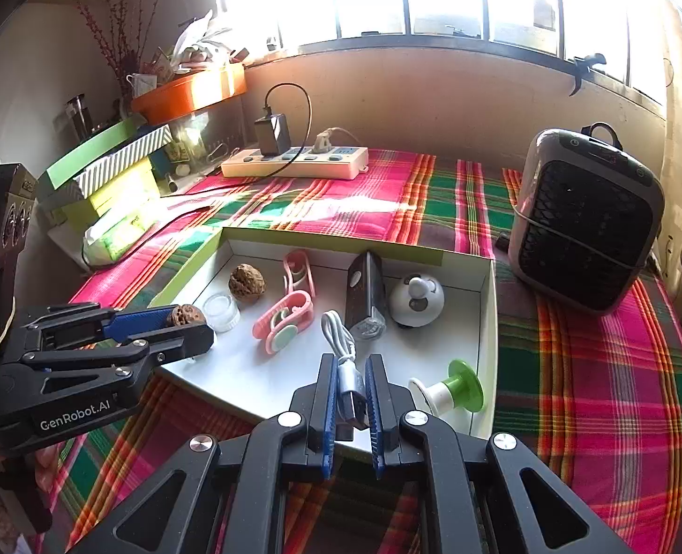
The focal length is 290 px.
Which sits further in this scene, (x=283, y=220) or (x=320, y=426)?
(x=283, y=220)

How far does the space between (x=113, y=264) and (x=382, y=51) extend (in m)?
0.564

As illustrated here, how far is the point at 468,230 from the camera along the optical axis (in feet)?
0.906

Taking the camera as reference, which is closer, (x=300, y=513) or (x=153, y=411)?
(x=300, y=513)

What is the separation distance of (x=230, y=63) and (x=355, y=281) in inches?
22.49

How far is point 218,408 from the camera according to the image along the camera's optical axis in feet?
0.528

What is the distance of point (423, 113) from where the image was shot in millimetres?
455

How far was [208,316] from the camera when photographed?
0.200 m

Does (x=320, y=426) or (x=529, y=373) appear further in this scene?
(x=529, y=373)

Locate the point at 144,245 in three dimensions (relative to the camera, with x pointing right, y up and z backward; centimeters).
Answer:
(-27.4, 4.7, -33.5)

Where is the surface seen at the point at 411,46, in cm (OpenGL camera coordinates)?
(12.0, 41.1, -37.8)

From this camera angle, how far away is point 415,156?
43.9 centimetres

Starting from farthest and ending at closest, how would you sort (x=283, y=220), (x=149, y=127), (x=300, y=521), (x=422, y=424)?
(x=149, y=127), (x=283, y=220), (x=300, y=521), (x=422, y=424)

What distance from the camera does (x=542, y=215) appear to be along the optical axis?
0.545 feet

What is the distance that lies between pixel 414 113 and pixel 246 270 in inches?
17.30

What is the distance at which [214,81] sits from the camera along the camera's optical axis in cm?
43.8

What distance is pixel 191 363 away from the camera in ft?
0.625

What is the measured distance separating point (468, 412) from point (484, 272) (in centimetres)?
10.3

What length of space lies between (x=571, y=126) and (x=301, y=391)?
559 millimetres

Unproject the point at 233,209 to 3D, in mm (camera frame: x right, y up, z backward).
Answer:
(-146, 93, -365)

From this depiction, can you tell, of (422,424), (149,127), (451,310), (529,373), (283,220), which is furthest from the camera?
(149,127)

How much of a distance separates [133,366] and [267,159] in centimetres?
40.2

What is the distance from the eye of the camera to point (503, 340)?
17.7 centimetres
